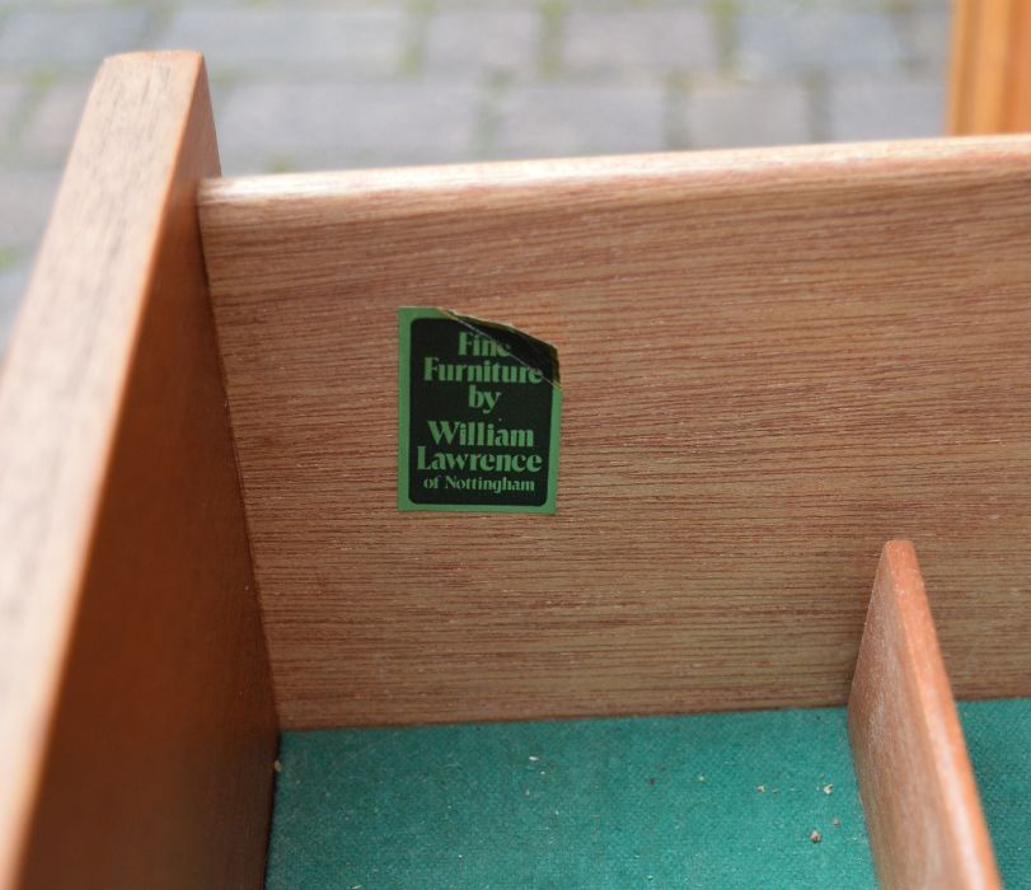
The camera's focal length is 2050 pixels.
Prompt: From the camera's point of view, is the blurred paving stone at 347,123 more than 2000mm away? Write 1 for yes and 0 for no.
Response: 0

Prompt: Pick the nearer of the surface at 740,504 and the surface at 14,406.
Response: the surface at 14,406

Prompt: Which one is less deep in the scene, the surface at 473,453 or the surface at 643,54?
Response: the surface at 473,453

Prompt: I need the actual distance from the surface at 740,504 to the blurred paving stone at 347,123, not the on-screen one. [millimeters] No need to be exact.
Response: 942mm

